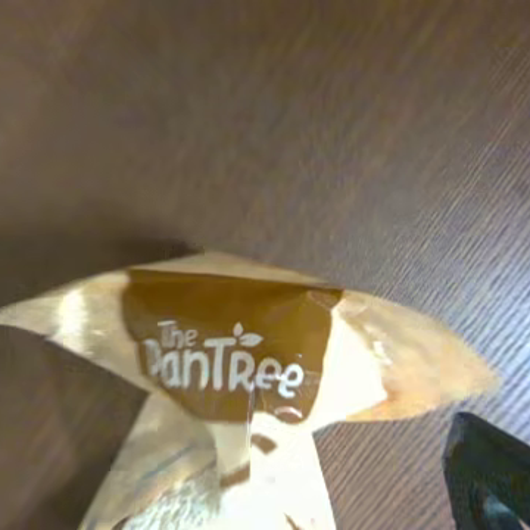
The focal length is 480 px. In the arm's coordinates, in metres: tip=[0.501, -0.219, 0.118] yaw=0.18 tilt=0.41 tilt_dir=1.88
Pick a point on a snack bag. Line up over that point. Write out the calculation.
Snack bag: pixel (268, 354)
Spot straight below the gripper: (210, 374)
Error right in the image ≈ 0.018 m
Error up in the image ≈ 0.007 m
Image right, in the arm's axes = (cos(yaw), sin(yaw)) = (cos(0.18), sin(0.18)) = (0.984, 0.179)
Image up, in the arm's axes = (-sin(yaw), cos(yaw)) = (-0.179, 0.984)
Move = error right × image right + error up × image up = 0.018 × (0.984, 0.179) + 0.007 × (-0.179, 0.984) = (0.016, 0.010) m
Goal = tip + move = (0.501, -0.219) + (0.016, 0.010) = (0.517, -0.209) m
Length of the move = √(0.016² + 0.010²) = 0.019 m
Lined up to begin with (within 0.02 m)? 0.019 < 0.02, so yes
